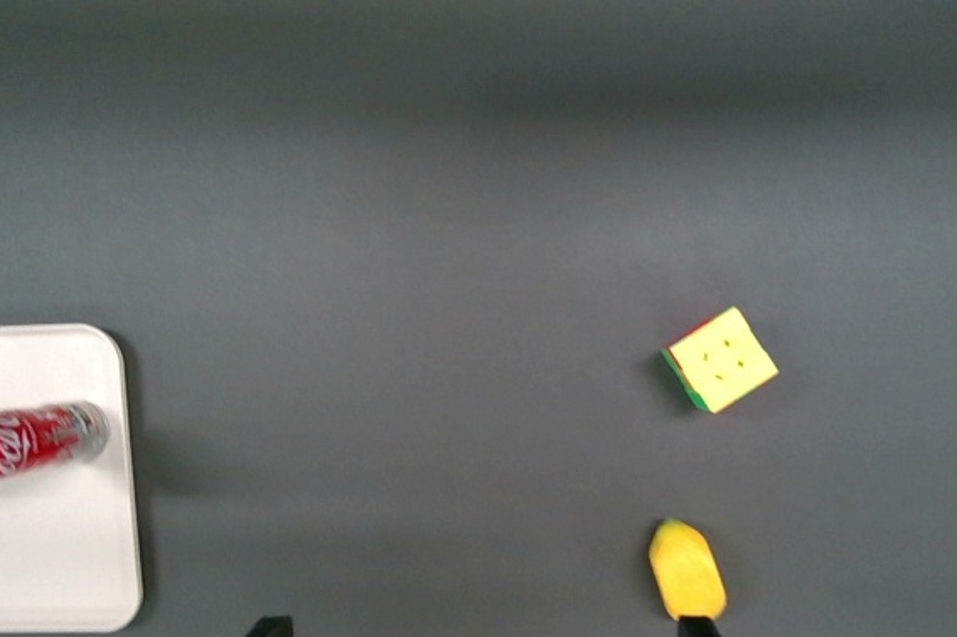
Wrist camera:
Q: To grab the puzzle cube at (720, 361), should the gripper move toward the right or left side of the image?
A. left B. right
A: B. right
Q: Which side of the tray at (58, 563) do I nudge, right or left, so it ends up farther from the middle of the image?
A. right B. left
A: A. right
